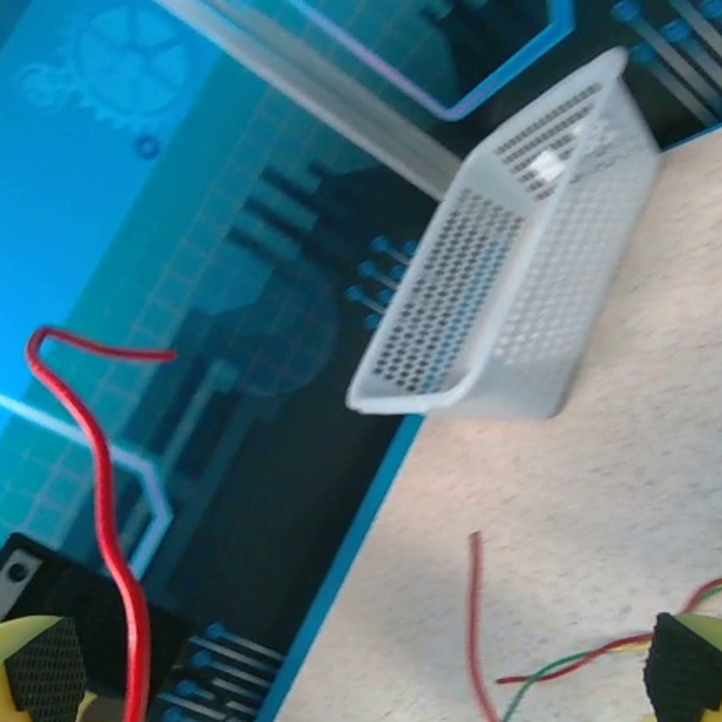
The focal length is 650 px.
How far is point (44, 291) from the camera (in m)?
0.71
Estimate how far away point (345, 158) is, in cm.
81.6
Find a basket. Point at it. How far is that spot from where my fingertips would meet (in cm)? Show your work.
Where the fingertips would meet: pixel (363, 647), depth ≈ 9.3 cm
Basket: pixel (484, 283), depth ≈ 75.9 cm
Ahead = object depth - fingertip depth = 75.9 - 9.3 = 66.6 cm
Right of the fingertips ≈ 15.2 cm
Down from the fingertips ≈ -17.7 cm
Total distance = sqrt(ahead^2 + right^2 + down^2) = sqrt(66.6^2 + 15.2^2 + (-17.7)^2) = 70.6 cm
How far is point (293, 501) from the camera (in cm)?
80.7
